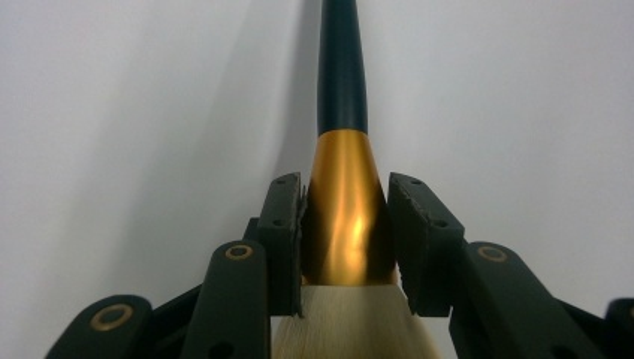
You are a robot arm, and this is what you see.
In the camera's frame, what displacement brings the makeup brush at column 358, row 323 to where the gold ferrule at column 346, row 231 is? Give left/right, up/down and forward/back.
0.1 cm to the left, 1.7 cm up and 1.1 cm forward
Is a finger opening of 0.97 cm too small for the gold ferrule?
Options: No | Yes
Yes
